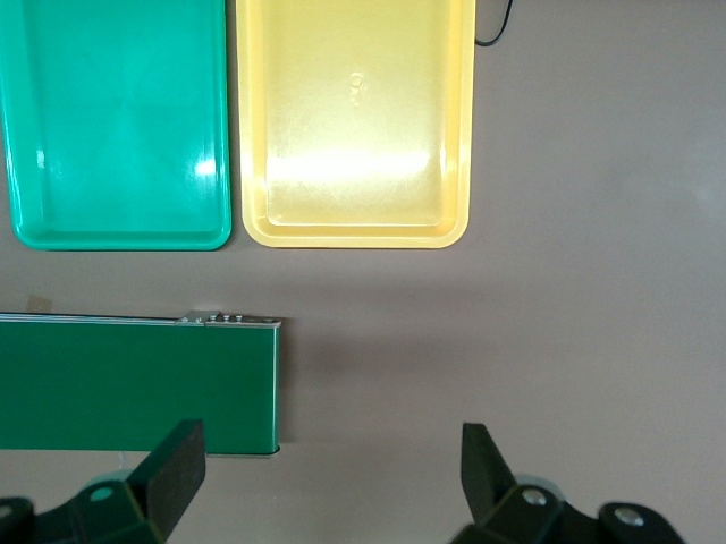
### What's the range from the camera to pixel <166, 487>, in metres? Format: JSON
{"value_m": 0.121}

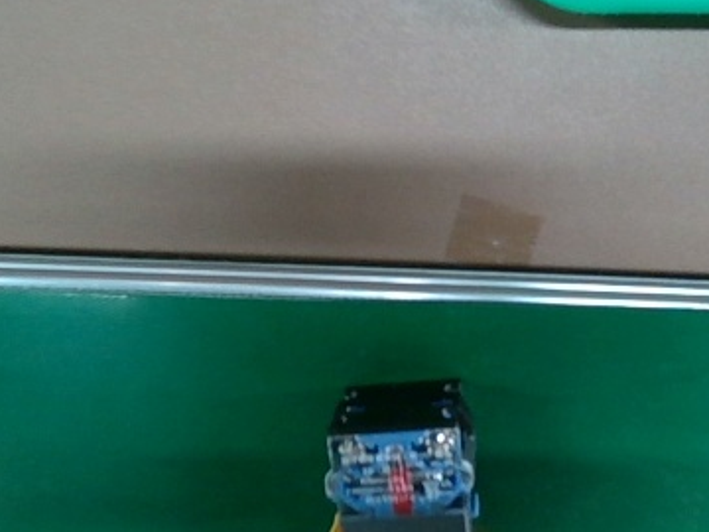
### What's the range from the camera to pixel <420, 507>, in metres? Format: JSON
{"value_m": 0.173}

